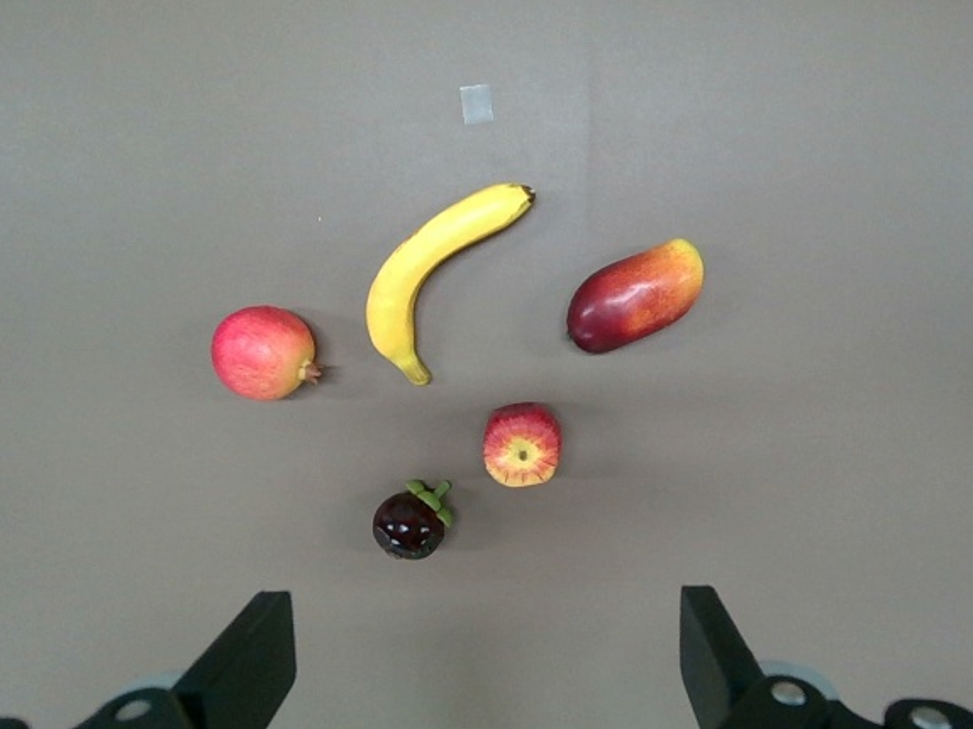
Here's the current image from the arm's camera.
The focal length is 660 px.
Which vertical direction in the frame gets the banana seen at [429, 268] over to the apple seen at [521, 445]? down
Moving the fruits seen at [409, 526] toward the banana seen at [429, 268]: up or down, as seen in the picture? up
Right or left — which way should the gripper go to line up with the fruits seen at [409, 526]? left
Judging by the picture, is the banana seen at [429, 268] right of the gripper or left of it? left
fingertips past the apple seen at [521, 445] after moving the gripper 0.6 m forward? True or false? True
